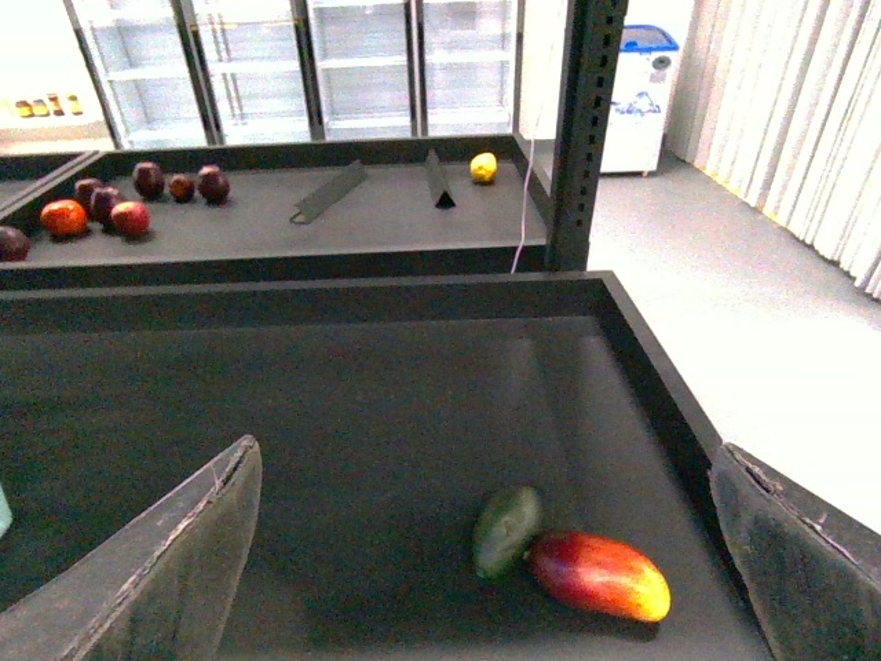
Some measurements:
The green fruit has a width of 2.0 inches.
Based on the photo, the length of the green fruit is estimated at 3.7 inches.
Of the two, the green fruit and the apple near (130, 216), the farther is the apple.
